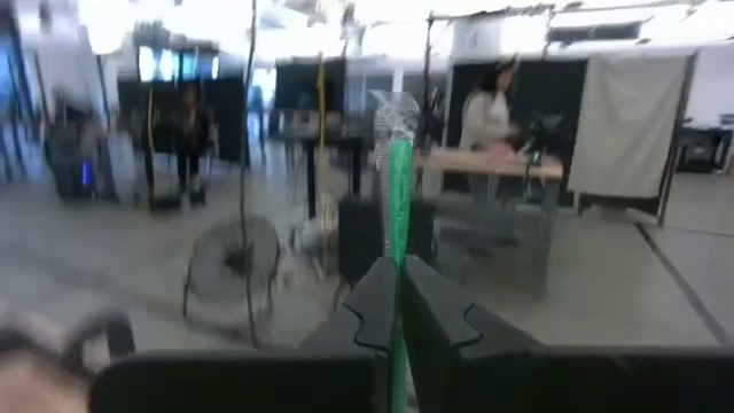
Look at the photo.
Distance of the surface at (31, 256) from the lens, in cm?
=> 294.0 cm
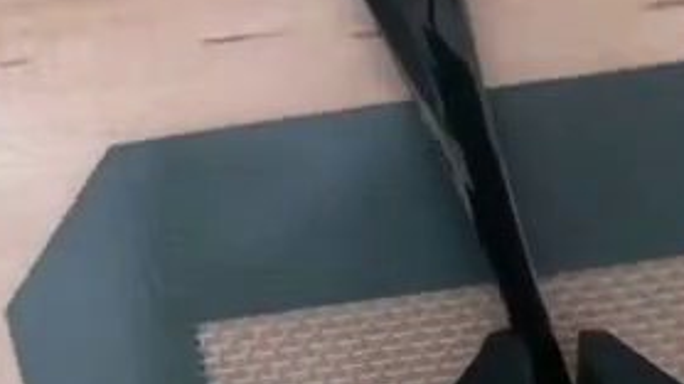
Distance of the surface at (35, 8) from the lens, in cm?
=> 10.5 cm
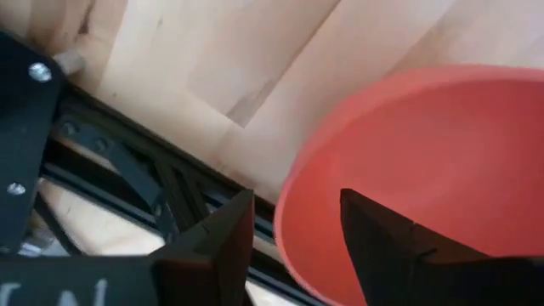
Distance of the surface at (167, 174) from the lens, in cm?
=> 18.1 cm
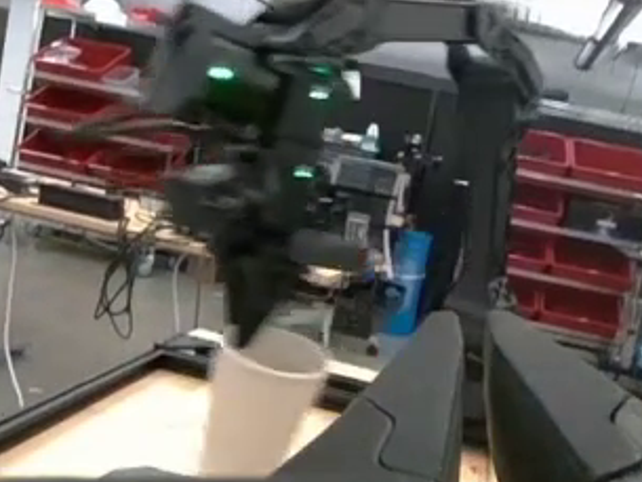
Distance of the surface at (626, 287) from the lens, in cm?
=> 361.8 cm
